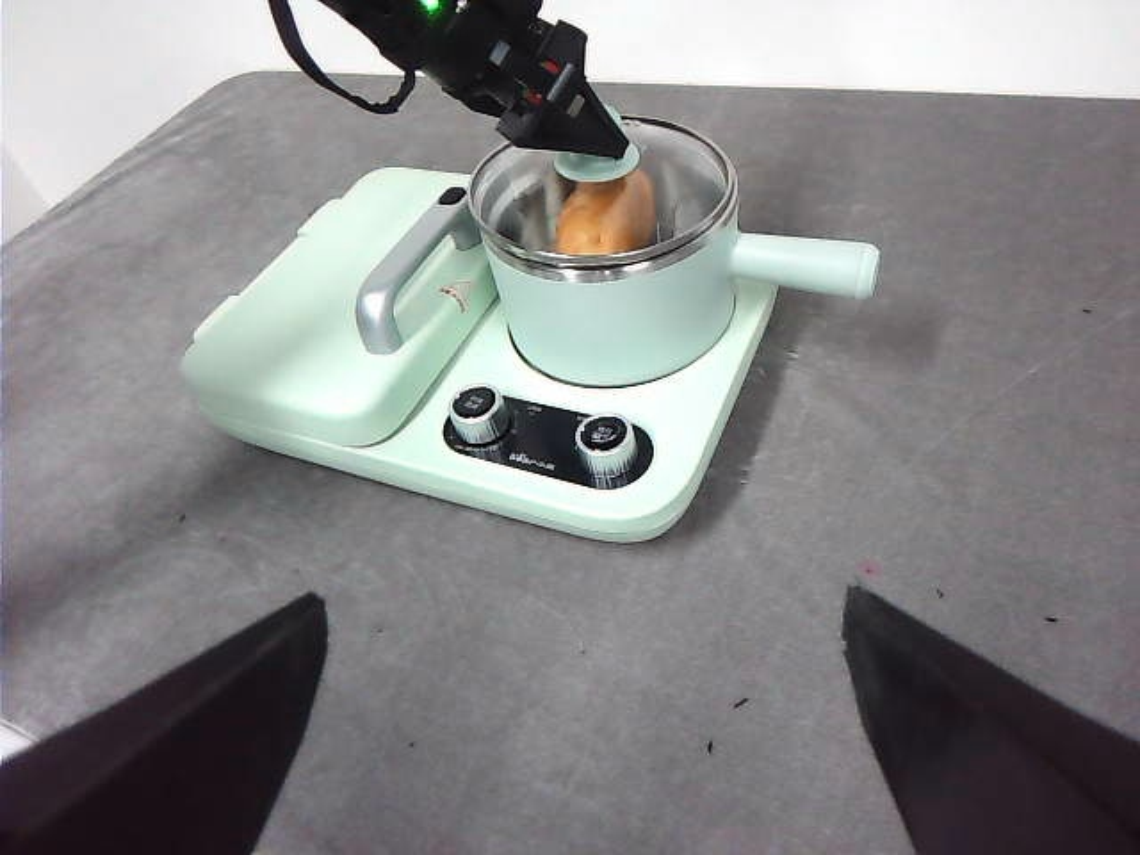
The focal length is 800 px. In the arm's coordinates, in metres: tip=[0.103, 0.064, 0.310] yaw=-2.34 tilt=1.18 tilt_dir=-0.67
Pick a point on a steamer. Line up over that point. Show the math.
Steamer: pixel (615, 312)
Where the gripper would land: below the picture
Gap right in the picture ≈ -0.019 m
Gap up in the picture ≈ 0.296 m
Picture right, in the arm's axes = (cos(yaw), sin(yaw)) = (cos(-2.34), sin(-2.34)) = (-0.696, -0.718)
Picture up, in the arm's axes = (-sin(yaw), cos(yaw)) = (0.718, -0.696)
Move = gap right · picture right + gap up · picture up = -0.019 · (-0.696, -0.718) + 0.296 · (0.718, -0.696) = (0.226, -0.192) m
New position = tip + move = (0.103, 0.064) + (0.226, -0.192) = (0.329, -0.128) m
Length of the move = √(0.226² + (-0.192)²) = 0.297 m
Lined up before moving (within 0.02 m)? 0.297 ≥ 0.02, so no
